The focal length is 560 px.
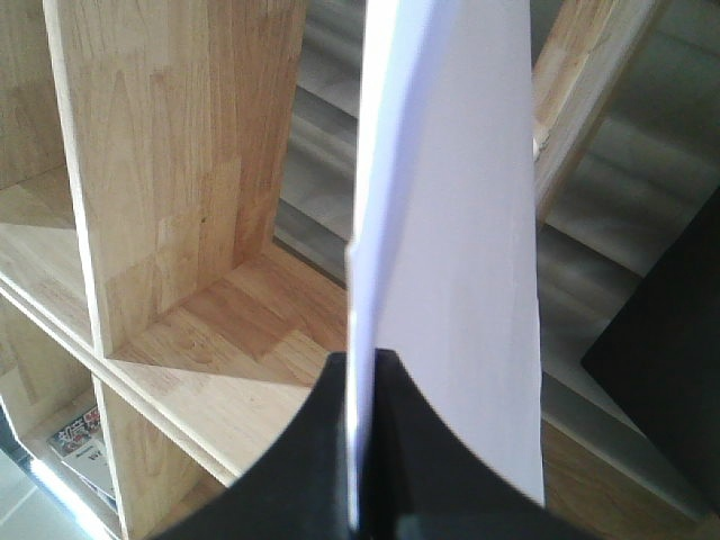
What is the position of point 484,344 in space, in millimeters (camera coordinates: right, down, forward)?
(36, 27, 161)

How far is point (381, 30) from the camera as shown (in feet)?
0.303

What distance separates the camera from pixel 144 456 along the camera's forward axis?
2.881 feet

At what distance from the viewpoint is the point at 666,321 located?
22.04 inches

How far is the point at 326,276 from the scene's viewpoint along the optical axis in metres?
0.916

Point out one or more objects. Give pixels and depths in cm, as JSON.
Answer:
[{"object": "paper", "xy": [450, 224], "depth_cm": 14.4}]

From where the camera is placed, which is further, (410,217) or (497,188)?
(497,188)

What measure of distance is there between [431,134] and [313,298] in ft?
2.168

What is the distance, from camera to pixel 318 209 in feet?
2.929

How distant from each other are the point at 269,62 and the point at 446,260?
52.7 cm

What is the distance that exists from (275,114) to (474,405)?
21.82 inches

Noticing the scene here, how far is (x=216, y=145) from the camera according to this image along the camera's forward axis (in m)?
0.614

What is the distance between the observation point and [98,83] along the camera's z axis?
1.475ft

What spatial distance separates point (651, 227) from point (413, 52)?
62.2 cm

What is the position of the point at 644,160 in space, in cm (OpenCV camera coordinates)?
(30.6, -10.0, 60.7)

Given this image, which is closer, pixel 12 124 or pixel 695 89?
pixel 695 89

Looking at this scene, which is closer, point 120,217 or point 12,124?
point 120,217

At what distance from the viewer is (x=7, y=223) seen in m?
0.774
